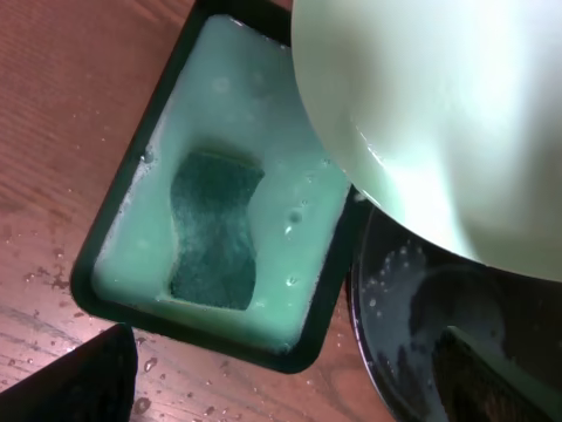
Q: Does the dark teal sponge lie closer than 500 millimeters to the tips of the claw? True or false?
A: True
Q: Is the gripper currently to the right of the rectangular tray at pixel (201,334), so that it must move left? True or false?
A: True
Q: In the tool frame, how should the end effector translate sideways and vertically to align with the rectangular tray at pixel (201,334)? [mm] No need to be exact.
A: Shift 66 millimeters left and 147 millimeters down.
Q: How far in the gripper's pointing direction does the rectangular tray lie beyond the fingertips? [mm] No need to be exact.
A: Looks like 156 millimeters.
